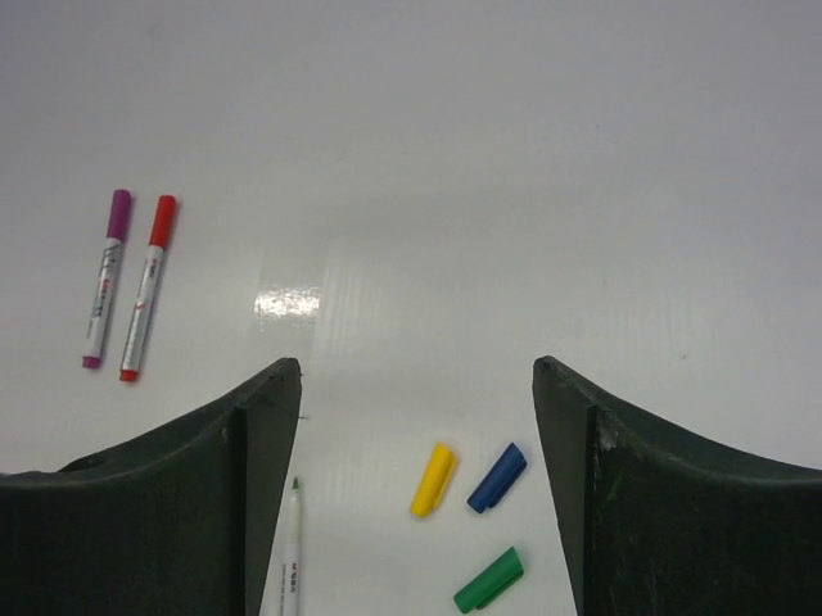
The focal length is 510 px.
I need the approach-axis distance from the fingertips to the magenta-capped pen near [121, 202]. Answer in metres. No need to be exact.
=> In the pointing direction, the distance still to close between the jaws and the magenta-capped pen near [121, 202] is 0.23 metres.
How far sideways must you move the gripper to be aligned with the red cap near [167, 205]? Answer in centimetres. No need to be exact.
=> The sideways correction needed to align the end effector with the red cap near [167, 205] is 19 centimetres to the left.
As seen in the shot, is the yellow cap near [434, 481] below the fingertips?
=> Yes.
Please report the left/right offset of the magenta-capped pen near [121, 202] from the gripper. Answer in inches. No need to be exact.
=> The sideways correction needed to align the end effector with the magenta-capped pen near [121, 202] is 9 inches to the left.
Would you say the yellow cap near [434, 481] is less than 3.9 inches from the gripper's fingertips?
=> no
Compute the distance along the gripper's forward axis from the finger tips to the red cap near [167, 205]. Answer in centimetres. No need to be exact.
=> The forward distance from the fingertips along the tool axis to the red cap near [167, 205] is 22 centimetres.
